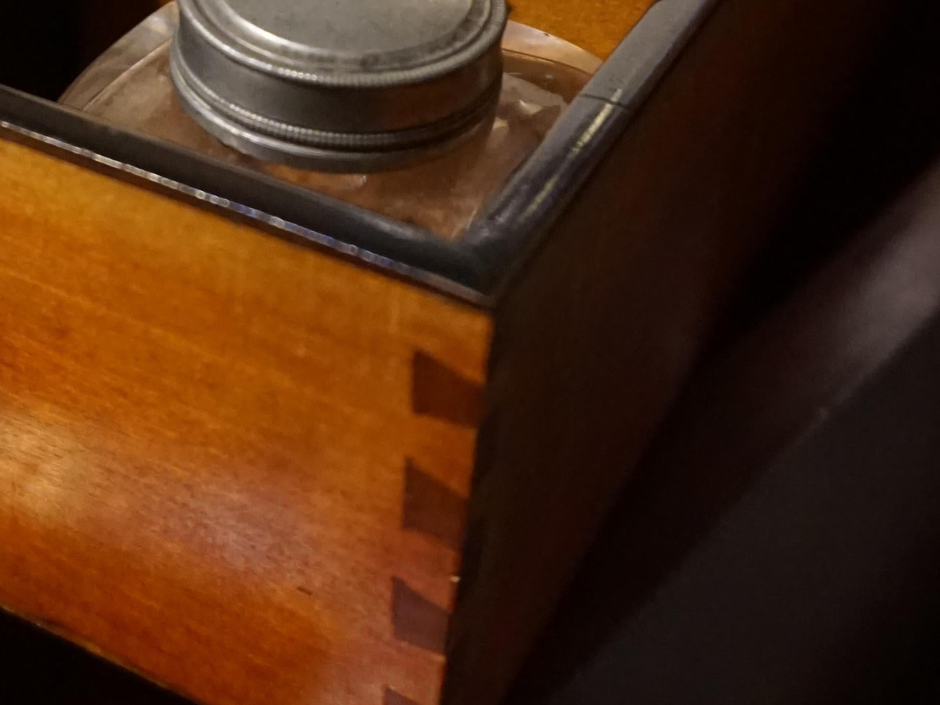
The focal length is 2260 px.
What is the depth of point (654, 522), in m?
0.330
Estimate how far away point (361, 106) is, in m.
0.278
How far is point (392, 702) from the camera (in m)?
0.280
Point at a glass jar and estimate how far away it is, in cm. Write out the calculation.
Pixel: (342, 66)
Opposite edges: (100, 55), (573, 97)
Span in pixels = √((573 - 100)² + (97 - 55)²) = 475 px
Actual span ≈ 6.1 cm
Depth = focal length · actual span / span in pixels = 2260 · 6.1 / 475 = 29.0 cm
